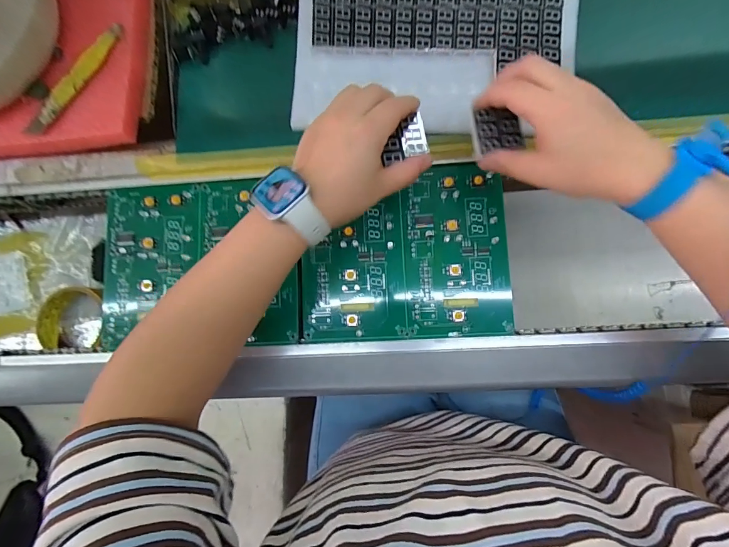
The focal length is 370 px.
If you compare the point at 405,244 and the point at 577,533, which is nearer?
the point at 577,533

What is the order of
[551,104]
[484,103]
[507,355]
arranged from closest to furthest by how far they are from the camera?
[551,104] < [484,103] < [507,355]

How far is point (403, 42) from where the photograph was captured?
36.1 centimetres

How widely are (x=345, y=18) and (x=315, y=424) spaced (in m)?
0.484

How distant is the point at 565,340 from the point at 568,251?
0.538 feet

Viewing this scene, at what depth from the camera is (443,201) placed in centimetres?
36.7

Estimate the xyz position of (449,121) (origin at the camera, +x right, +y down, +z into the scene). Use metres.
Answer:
(0.085, -0.152, 0.369)

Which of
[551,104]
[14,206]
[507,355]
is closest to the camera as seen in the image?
[551,104]

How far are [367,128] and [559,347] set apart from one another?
0.253 metres

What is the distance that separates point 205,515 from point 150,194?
307mm

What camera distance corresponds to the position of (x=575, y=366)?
0.330 meters

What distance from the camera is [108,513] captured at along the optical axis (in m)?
0.206

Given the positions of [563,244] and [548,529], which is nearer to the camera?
[548,529]

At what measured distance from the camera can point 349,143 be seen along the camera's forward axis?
25.8 cm

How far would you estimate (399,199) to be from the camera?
372 millimetres

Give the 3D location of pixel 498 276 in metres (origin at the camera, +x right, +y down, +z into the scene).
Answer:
(0.129, 0.003, 0.355)

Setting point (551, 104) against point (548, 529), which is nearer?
point (548, 529)

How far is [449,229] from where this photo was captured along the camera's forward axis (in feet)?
1.185

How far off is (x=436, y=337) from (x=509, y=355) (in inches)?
2.67

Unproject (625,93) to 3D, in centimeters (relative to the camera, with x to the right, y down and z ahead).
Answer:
(30.0, -20.7, 42.4)

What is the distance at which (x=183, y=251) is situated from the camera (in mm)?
382

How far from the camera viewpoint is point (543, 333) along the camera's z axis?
34.7 cm

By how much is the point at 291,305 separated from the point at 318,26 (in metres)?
0.276
